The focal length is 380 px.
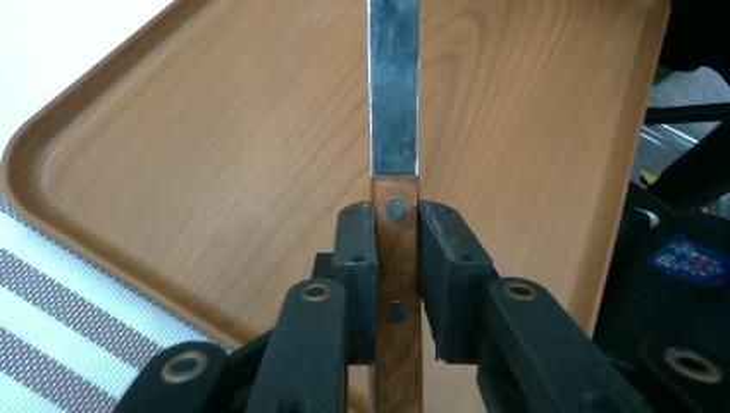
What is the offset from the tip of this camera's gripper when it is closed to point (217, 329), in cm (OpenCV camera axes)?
(-7.0, 4.3, 3.8)

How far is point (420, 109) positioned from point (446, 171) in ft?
0.14

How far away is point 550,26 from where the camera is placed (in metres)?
0.27

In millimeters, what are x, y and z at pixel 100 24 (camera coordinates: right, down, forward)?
(-149, -103, 209)

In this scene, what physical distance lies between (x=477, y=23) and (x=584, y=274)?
0.18 metres

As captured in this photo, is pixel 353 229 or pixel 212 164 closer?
pixel 353 229

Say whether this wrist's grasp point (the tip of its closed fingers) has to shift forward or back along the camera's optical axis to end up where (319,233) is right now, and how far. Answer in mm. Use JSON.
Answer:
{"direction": "forward", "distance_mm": 67}

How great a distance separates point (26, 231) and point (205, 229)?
75 mm

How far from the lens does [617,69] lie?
0.865ft

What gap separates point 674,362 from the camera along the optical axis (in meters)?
0.06

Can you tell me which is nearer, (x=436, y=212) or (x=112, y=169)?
(x=436, y=212)

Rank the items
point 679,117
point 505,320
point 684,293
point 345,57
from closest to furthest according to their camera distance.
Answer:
1. point 505,320
2. point 345,57
3. point 684,293
4. point 679,117

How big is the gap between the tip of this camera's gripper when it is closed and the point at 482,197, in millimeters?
107

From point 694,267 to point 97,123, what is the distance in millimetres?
381

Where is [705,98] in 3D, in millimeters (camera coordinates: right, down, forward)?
(1088, -346, 1189)

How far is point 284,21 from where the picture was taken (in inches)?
8.97

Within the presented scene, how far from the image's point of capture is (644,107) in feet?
0.77

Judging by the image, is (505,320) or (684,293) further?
(684,293)

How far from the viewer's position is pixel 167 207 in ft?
0.57

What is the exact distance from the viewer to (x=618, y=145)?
0.23 m

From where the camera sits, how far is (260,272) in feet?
0.55

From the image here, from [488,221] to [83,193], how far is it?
19.7cm

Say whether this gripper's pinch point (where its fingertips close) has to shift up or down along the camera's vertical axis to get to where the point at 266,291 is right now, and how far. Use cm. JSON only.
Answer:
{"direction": "down", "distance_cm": 3.0}

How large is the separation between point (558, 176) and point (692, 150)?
339 mm

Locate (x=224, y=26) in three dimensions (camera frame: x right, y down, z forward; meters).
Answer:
(-0.083, -0.106, 0.218)

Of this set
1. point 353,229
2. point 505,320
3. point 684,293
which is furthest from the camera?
point 684,293

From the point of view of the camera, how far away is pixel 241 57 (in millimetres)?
212
